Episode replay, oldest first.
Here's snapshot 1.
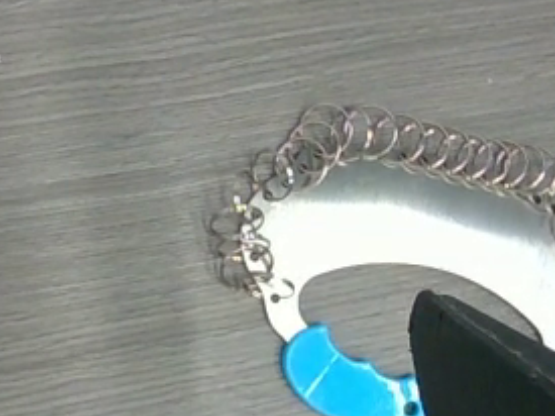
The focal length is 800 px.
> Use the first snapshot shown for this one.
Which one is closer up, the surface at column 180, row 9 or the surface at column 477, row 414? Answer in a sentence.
Weighing the surface at column 180, row 9 against the surface at column 477, row 414 for camera distance, the nearer is the surface at column 477, row 414.
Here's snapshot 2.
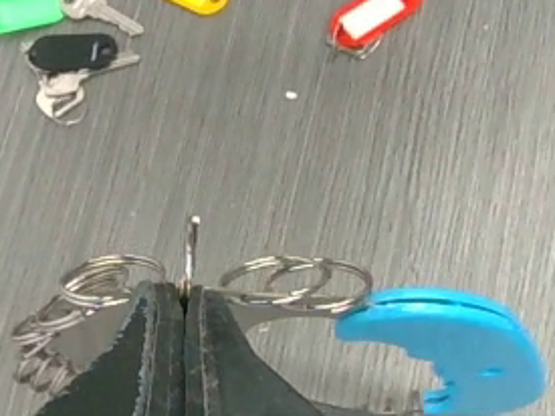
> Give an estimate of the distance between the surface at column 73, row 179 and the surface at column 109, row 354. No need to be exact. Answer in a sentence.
The estimated distance from the surface at column 109, row 354 to the surface at column 73, row 179 is 30 cm.
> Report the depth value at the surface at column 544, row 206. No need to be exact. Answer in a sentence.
The depth of the surface at column 544, row 206 is 35 cm.
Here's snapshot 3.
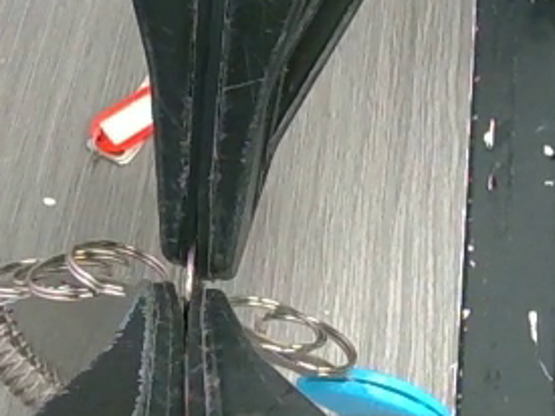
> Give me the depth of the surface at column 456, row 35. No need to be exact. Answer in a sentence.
From the lens, the surface at column 456, row 35 is about 41 cm away.
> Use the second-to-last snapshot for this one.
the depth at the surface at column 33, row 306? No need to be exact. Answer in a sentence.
The range from the camera to the surface at column 33, row 306 is 37 cm.
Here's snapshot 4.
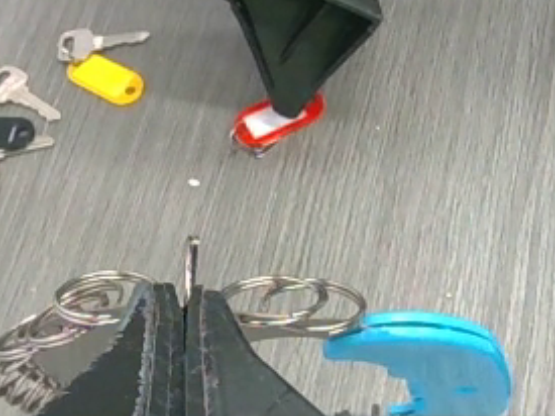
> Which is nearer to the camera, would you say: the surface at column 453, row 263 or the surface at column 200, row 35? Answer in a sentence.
Between the surface at column 453, row 263 and the surface at column 200, row 35, the lens is nearest to the surface at column 453, row 263.
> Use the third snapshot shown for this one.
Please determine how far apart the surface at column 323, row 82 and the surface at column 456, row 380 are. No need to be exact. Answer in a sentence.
The Euclidean distance from the surface at column 323, row 82 to the surface at column 456, row 380 measures 15 cm.
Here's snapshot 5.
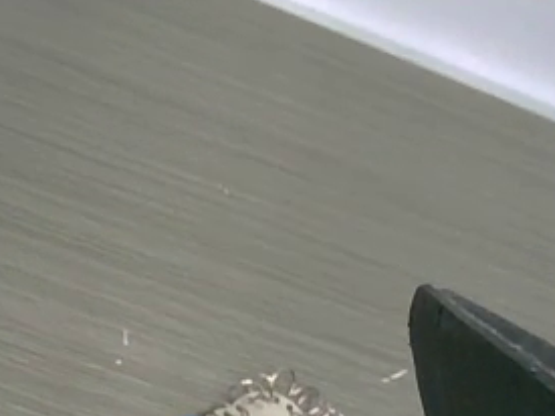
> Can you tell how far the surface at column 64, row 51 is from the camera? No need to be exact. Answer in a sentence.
The distance between the lens and the surface at column 64, row 51 is 60 cm.
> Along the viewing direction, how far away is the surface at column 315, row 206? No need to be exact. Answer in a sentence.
Looking through the camera, the surface at column 315, row 206 is about 60 cm away.
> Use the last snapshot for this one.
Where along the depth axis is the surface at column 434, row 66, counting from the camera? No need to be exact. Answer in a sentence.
From where the picture was taken, the surface at column 434, row 66 is about 76 cm away.
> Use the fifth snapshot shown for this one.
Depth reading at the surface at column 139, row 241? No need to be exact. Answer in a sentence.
From where the picture was taken, the surface at column 139, row 241 is about 53 cm away.
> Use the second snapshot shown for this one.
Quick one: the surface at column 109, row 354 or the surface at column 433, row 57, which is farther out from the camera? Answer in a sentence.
Between the surface at column 433, row 57 and the surface at column 109, row 354, the more distant from the lens is the surface at column 433, row 57.
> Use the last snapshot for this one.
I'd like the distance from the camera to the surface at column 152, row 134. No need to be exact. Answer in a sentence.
In camera coordinates, the surface at column 152, row 134 has a depth of 58 cm.
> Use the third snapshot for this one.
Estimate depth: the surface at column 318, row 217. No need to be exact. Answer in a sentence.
From where the picture was taken, the surface at column 318, row 217 is about 36 cm away.
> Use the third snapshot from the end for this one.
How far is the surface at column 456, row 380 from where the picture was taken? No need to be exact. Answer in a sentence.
The distance between the lens and the surface at column 456, row 380 is 34 cm.
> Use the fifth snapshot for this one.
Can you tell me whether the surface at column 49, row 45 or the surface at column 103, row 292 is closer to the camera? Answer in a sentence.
Depth-wise, of the surface at column 49, row 45 and the surface at column 103, row 292, the nearer is the surface at column 103, row 292.
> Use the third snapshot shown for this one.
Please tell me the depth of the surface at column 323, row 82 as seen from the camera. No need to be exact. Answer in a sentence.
The camera is separated from the surface at column 323, row 82 by 40 cm.
